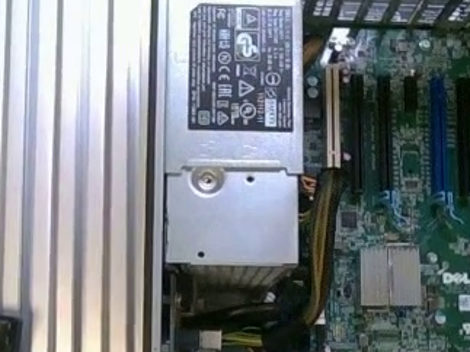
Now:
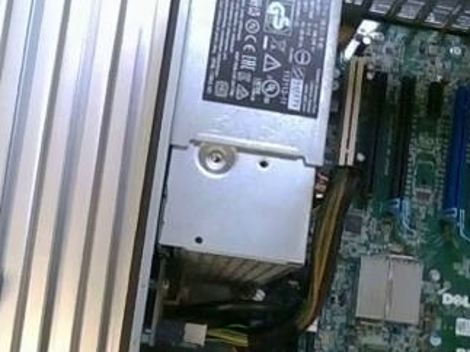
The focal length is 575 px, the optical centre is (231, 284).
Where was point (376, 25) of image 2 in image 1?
[346, 31]
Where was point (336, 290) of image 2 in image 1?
[341, 283]
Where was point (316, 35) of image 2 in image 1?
[282, 57]
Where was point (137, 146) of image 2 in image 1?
[139, 174]
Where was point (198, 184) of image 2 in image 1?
[194, 204]
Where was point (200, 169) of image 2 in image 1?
[194, 191]
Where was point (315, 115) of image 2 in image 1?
[290, 129]
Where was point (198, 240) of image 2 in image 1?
[200, 255]
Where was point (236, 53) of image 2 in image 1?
[213, 83]
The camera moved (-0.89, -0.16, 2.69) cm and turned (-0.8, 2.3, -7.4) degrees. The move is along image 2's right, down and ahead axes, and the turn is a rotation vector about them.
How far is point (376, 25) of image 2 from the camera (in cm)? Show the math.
In image 1: (346, 31)
Lens distortion: small
Without the rotation = (346, 31) rotated by (0.8, -2.3, 7.4) degrees = (355, 39)
Disparity in x = 355 − 376 = -21 px
Pixels from centre = 355 − 231 = 124 px
Depth = (focal length × move right − pixels from centre × move ahead) / disparity = (575 × (-0.89) − 124 × 2.69) / (-21) = (-511.75 − 333.56) / (-21) = -845.31 / (-21) = 40.3 cm
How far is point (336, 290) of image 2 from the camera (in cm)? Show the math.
In image 1: (341, 283)
Lens distortion: small
Without the rotation = (341, 283) rotated by (0.8, -2.3, 7.4) degrees = (317, 288)
Disparity in x = 317 − 336 = -19 px
Pixels from centre = 317 − 231 = 86 px
Depth = (focal length × move right − pixels from centre × move ahead) / disparity = (575 × (-0.89) − 86 × 2.69) / (-19) = (-511.75 − 231.34) / (-19) = -743.09 / (-19) = 39.1 cm
